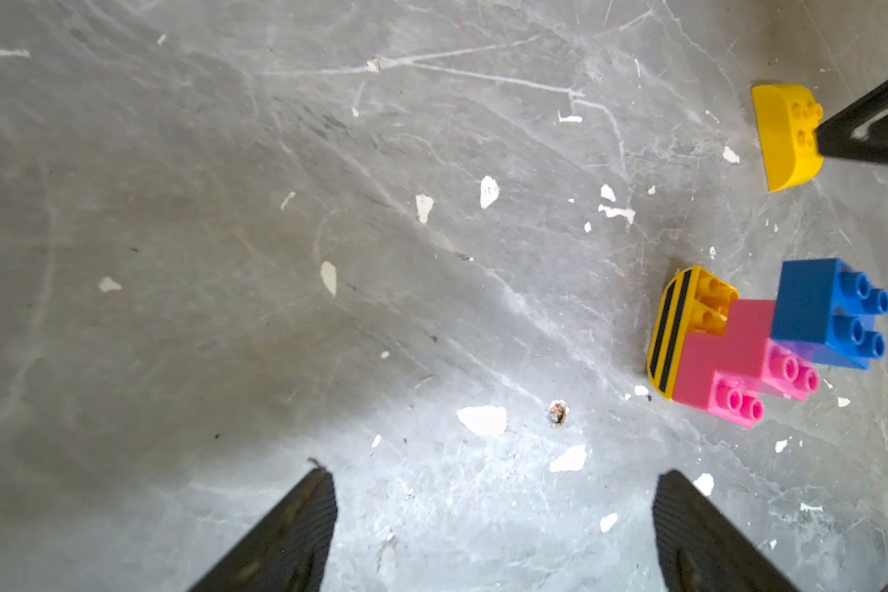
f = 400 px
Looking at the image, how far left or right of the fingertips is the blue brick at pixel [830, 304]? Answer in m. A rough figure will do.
right: 0.12
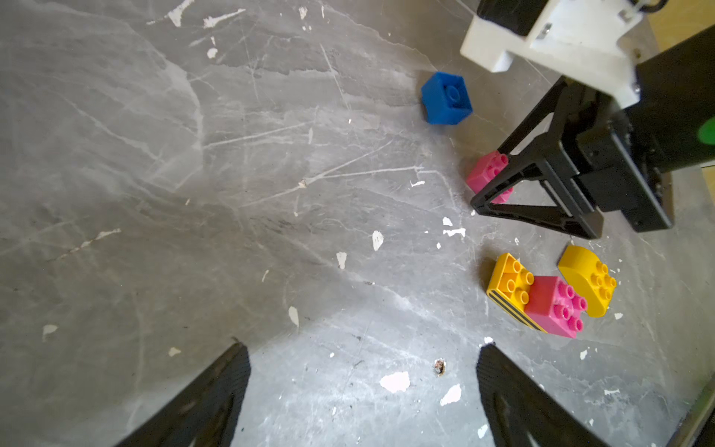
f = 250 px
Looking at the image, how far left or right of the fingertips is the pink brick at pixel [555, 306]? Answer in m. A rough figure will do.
right: 0.14
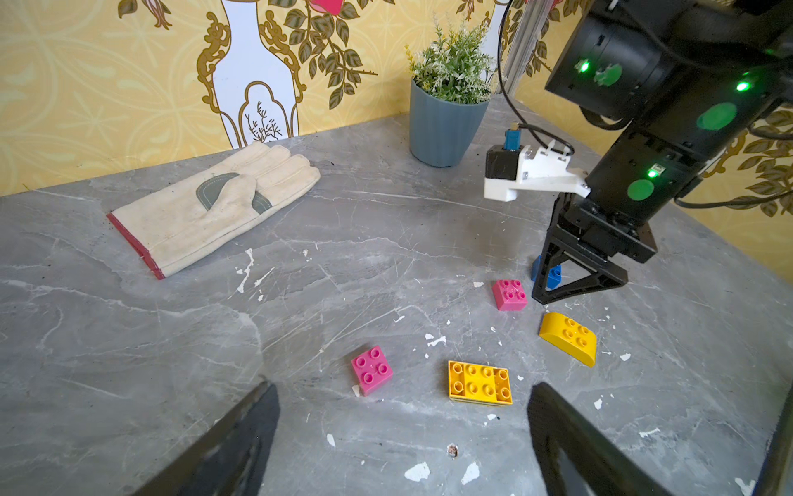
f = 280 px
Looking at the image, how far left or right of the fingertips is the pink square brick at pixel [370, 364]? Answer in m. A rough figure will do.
left: 0.03
